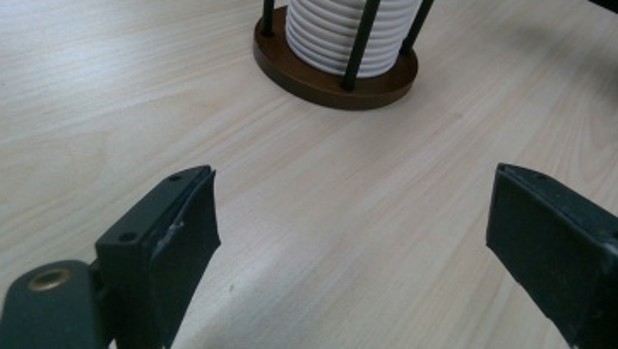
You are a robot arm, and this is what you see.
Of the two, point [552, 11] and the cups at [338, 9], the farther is point [552, 11].
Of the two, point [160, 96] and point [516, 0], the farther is point [516, 0].
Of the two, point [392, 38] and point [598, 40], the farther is point [598, 40].
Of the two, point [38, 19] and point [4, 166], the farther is point [38, 19].
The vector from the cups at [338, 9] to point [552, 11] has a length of 14 inches.
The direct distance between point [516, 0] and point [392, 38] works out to 12 inches.
